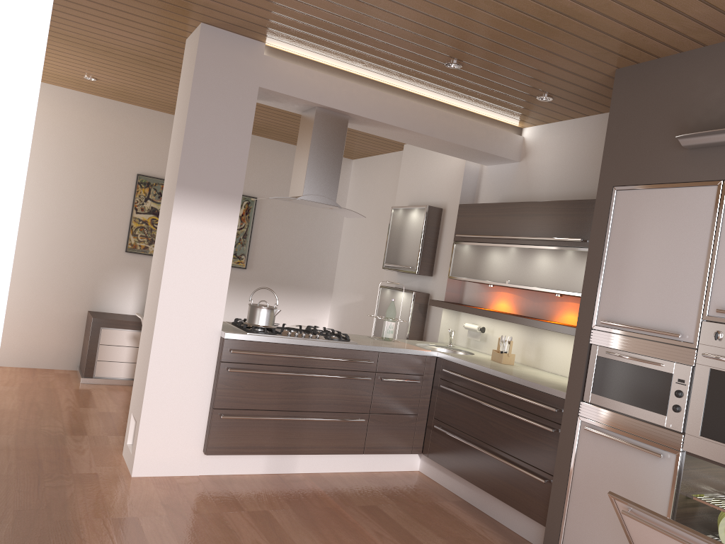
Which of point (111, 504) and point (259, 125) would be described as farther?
point (259, 125)

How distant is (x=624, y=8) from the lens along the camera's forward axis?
2.72 meters

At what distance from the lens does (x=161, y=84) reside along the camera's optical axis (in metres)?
5.30

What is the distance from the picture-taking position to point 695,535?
226 centimetres

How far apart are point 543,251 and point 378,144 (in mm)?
2746

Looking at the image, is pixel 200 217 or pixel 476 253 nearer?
pixel 200 217

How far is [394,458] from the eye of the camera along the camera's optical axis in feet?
14.9

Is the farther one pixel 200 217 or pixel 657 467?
pixel 200 217

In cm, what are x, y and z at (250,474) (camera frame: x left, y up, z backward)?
(72, -130, -404)

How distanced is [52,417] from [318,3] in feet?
11.4

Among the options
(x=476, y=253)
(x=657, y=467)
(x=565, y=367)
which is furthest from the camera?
(x=476, y=253)

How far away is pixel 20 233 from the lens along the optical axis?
5904 millimetres

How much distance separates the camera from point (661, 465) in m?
2.89

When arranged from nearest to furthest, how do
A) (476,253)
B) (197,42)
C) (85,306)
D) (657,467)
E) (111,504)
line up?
(657,467), (111,504), (197,42), (476,253), (85,306)

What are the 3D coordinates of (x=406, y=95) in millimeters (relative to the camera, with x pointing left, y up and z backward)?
(-311, 1237, -4413)

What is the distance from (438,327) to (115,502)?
2873mm

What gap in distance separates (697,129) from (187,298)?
2870 mm

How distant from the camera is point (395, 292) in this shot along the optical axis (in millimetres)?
5661

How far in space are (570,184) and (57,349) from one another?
4.95 meters

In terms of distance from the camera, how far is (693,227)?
9.56ft

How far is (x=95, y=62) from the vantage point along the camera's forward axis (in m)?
4.93

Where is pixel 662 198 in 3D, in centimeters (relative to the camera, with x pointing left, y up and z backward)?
(-147, 36, -308)

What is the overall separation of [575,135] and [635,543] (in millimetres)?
2776
